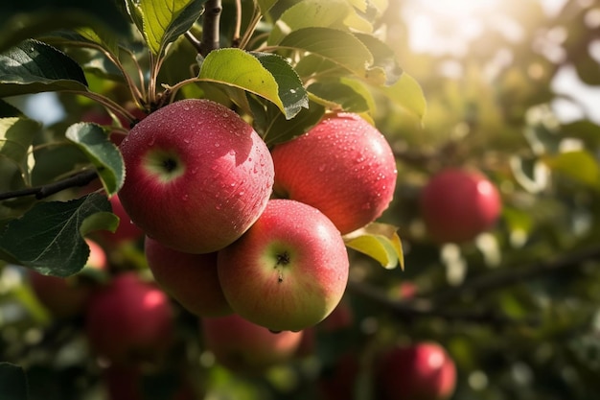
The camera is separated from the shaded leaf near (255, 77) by 0.532 metres.
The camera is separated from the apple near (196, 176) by 0.530 metres.
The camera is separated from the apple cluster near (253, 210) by 0.550 metres.
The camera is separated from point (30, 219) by 0.543 metres.
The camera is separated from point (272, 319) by 0.563 metres.
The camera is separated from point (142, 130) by 0.544 metres.
